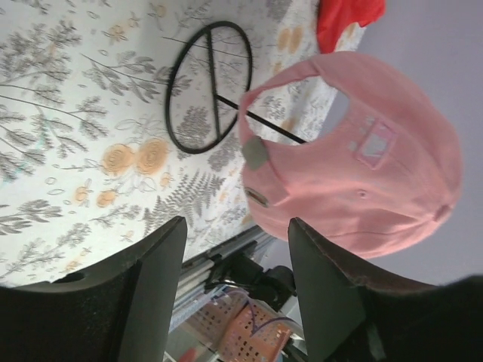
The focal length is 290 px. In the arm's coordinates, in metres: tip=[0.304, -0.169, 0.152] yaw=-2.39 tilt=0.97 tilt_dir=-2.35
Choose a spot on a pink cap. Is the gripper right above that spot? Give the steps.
Pink cap: pixel (370, 173)
Spot straight below the gripper: (67, 125)
Offset right in the image: about 0.081 m
Offset up in the image: about -0.007 m
Image right, in the arm's axes = (cos(yaw), sin(yaw)) = (cos(-2.39), sin(-2.39)) = (-0.731, -0.683)
Image up, in the arm's axes = (-sin(yaw), cos(yaw)) = (0.683, -0.731)
Move = offset right * image right + offset up * image up = 0.081 * (-0.731, -0.683) + (-0.007) * (0.683, -0.731) = (-0.064, -0.050) m
Target = tip + move = (0.304, -0.169) + (-0.064, -0.050) = (0.240, -0.219) m
Length of the move = sqrt((-0.064)^2 + (-0.050)^2) = 0.081 m
Lined up (within 0.02 m)? 0.081 >= 0.02, so no
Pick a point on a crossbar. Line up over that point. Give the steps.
Crossbar: pixel (212, 86)
Spot straight below the gripper: (67, 125)
Offset right in the image: about 0.153 m
Offset up in the image: about -0.042 m, after correcting for the viewing angle (in raw pixels, the point is above the landing spot)
Image right, in the arm's axes = (cos(yaw), sin(yaw)) = (cos(-2.39), sin(-2.39)) = (-0.731, -0.683)
Image up, in the arm's axes = (-sin(yaw), cos(yaw)) = (0.683, -0.731)
Move = offset right * image right + offset up * image up = 0.153 * (-0.731, -0.683) + (-0.042) * (0.683, -0.731) = (-0.141, -0.074) m
Target = tip + move = (0.304, -0.169) + (-0.141, -0.074) = (0.163, -0.243) m
Length of the move = sqrt((-0.141)^2 + (-0.074)^2) = 0.159 m
Lined up to begin with (within 0.02 m)? 0.159 >= 0.02, so no
